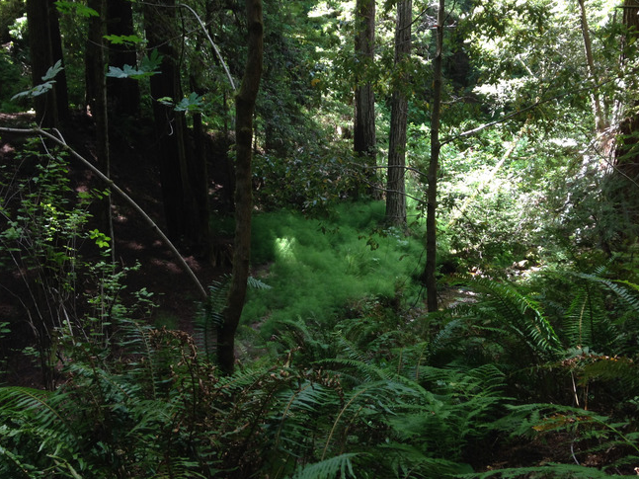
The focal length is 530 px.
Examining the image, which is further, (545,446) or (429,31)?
(429,31)

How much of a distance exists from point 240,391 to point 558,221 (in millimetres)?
8166

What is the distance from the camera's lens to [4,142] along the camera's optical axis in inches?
408

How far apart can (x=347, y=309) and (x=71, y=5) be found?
239 inches

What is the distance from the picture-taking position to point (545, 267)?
314 inches

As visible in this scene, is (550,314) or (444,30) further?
(444,30)

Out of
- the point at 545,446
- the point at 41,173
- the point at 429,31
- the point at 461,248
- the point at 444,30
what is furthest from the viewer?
the point at 429,31

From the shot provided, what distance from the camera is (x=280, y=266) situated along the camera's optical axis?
31.1 ft

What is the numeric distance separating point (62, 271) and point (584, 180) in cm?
750

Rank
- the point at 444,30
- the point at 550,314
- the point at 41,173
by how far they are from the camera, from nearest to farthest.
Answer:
1. the point at 550,314
2. the point at 41,173
3. the point at 444,30

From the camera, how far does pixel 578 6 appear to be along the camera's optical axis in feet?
34.5

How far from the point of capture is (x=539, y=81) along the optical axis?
606cm

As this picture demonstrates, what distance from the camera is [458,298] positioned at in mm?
9442

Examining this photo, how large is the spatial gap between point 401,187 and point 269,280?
382 centimetres

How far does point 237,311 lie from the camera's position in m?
2.44

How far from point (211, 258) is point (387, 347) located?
19.5 feet

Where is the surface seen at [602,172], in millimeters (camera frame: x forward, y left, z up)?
(8133, -4409, 1044)

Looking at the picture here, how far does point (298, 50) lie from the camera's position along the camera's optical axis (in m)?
10.2

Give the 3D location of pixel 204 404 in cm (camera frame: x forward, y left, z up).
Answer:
(185, 40, -57)

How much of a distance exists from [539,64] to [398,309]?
610cm

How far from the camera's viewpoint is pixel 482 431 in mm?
2526

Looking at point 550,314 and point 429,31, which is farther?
point 429,31

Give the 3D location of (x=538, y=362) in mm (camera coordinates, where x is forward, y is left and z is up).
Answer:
(2928, -1224, -689)
